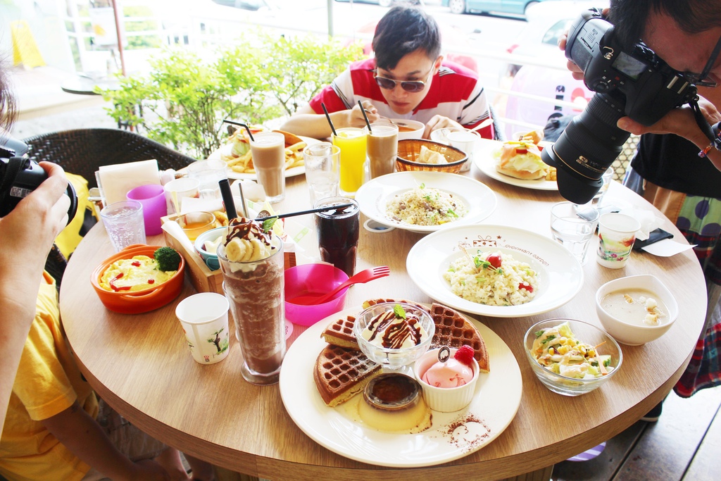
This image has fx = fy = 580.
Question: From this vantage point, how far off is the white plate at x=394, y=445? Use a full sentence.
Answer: Looking through the camera, the white plate at x=394, y=445 is about 62.1 centimetres away.

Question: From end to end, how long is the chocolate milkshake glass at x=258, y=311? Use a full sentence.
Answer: Judging from the image, the chocolate milkshake glass at x=258, y=311 is about 17.0 centimetres long.

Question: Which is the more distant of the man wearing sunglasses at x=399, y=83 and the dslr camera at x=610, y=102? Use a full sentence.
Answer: Measured from the camera, the farther of the man wearing sunglasses at x=399, y=83 and the dslr camera at x=610, y=102 is the man wearing sunglasses.

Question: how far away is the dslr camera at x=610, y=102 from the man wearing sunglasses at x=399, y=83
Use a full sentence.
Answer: The actual distance between the man wearing sunglasses at x=399, y=83 and the dslr camera at x=610, y=102 is close to 65.5 centimetres.

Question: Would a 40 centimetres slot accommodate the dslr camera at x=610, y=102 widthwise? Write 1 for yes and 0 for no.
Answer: 1

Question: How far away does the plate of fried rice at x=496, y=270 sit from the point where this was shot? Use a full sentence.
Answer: Looking through the camera, the plate of fried rice at x=496, y=270 is about 83.7 centimetres away.

